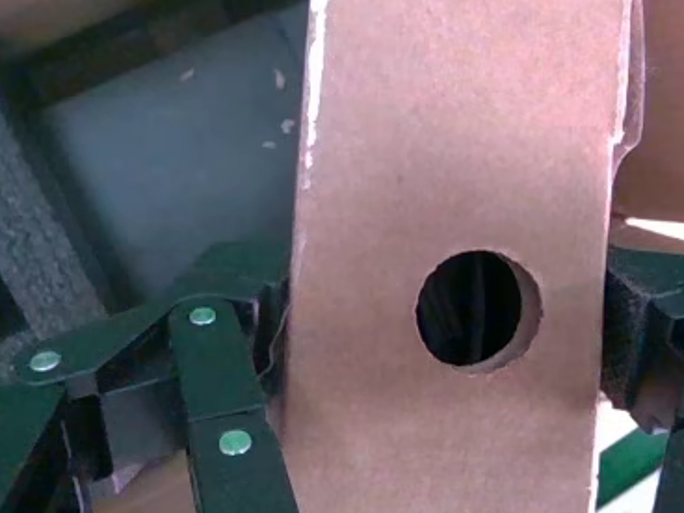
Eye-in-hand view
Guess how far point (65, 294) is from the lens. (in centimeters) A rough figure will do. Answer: Estimated at 45 centimeters.
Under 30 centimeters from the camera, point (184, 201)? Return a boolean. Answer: False
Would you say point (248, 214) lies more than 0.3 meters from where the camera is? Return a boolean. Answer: True
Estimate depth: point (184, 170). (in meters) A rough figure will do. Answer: The depth is 0.57 meters.
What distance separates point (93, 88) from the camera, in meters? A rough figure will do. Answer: I'd say 0.55 meters.
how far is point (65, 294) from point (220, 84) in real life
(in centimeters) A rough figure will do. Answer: My estimate is 19 centimeters.
